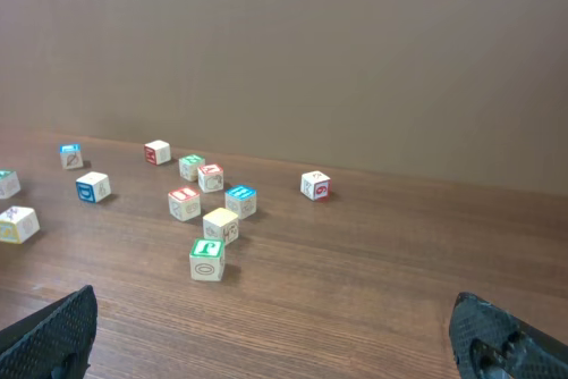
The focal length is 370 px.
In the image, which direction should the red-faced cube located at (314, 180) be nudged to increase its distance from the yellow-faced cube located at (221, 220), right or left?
right
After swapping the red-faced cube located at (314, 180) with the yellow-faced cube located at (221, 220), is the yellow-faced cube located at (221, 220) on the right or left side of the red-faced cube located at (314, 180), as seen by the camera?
right
